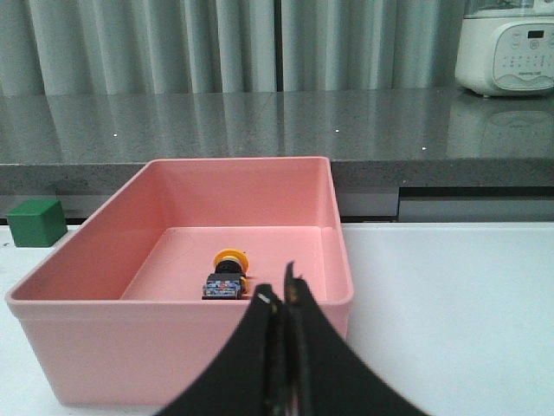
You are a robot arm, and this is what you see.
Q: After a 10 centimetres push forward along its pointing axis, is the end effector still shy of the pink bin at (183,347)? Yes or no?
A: Yes.
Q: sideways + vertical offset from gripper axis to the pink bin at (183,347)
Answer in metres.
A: 0.067 metres left, then 0.130 metres down.
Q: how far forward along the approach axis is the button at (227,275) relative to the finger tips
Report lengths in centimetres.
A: 27.4 centimetres.
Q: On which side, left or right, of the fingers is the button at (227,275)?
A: Left.
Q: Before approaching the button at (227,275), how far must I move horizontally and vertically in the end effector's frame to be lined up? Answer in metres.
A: 0.052 metres left, then 0.151 metres down.
